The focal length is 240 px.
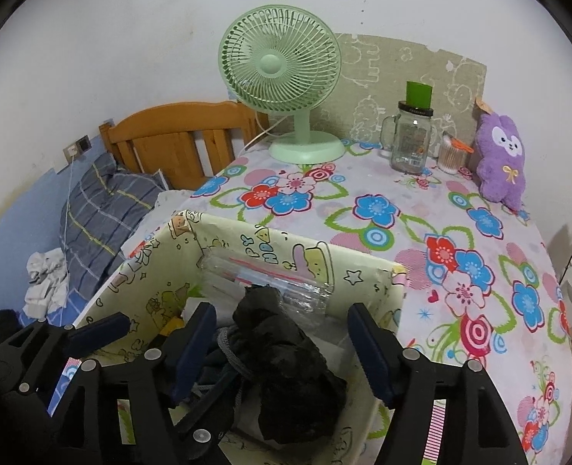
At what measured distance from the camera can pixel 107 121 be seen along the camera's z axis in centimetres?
87.2

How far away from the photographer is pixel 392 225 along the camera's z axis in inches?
12.48

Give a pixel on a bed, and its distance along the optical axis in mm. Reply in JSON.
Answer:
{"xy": [103, 209], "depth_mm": 730}

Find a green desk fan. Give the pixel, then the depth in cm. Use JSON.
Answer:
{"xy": [283, 79], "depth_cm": 32.9}

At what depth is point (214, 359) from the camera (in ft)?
0.44

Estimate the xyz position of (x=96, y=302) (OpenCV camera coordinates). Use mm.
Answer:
(-144, 51, 131)

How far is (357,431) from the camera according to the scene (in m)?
0.07

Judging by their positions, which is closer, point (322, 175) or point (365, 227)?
point (365, 227)

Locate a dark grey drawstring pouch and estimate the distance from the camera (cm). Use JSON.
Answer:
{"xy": [225, 348], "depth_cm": 13.4}

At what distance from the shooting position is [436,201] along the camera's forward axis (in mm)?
358

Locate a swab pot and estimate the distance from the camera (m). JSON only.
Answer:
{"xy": [452, 156], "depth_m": 0.408}

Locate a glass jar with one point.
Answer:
[411,140]

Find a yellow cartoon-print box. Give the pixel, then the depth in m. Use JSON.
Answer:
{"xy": [283, 248], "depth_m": 0.175}

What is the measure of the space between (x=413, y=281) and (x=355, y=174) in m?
0.25

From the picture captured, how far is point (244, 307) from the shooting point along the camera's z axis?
132 mm

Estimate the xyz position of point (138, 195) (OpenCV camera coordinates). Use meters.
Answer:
(-0.559, -0.150, 0.769)

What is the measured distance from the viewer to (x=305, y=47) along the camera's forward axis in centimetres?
28.6

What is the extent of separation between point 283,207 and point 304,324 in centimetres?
23.5

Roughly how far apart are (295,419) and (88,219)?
1.02m

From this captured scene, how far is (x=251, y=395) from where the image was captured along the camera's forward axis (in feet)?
0.44

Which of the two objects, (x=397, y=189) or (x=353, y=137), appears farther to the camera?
(x=353, y=137)

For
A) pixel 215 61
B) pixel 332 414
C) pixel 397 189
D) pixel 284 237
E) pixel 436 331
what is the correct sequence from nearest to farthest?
pixel 332 414 < pixel 284 237 < pixel 436 331 < pixel 397 189 < pixel 215 61

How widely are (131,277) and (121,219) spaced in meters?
0.72
